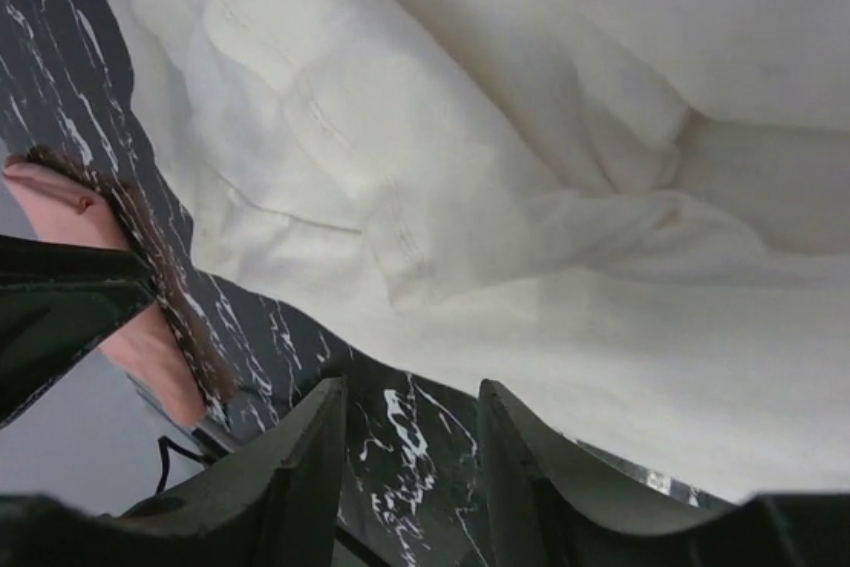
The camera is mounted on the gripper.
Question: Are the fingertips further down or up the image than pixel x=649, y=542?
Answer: up

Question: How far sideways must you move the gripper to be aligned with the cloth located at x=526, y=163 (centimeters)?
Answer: right by 2.6

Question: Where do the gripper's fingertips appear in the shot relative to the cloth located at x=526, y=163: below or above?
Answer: below

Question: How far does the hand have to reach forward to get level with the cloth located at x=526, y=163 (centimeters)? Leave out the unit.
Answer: 3.1

